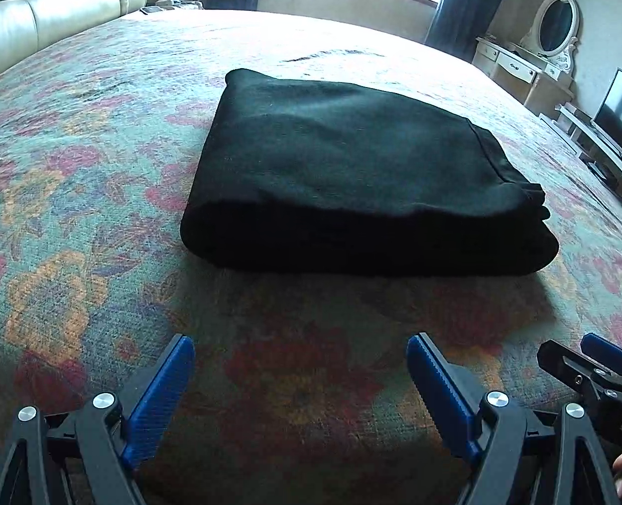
1. Let me know whether the surface at (172, 475) is farther from the camera than 23 centimeters. (yes/no)
no
2. Compared with the surface at (477, 457), is the surface at (318, 122) closer to the camera? (yes/no)
no
3. Hey, which is nearer the camera, the surface at (431, 51) or the surface at (548, 334)?
the surface at (548, 334)
4. Say the depth of the surface at (112, 244).
16.5 centimeters
5. depth from camera for the surface at (117, 202)
18.7 centimeters
